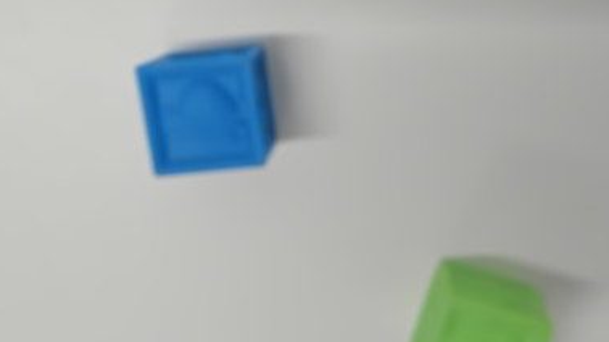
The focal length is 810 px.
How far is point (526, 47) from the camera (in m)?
0.419
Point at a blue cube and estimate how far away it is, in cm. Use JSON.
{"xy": [207, 95], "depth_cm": 38.3}
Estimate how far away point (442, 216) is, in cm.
44.2
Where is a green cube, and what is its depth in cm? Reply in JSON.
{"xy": [482, 336], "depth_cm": 40.2}
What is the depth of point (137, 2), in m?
0.421
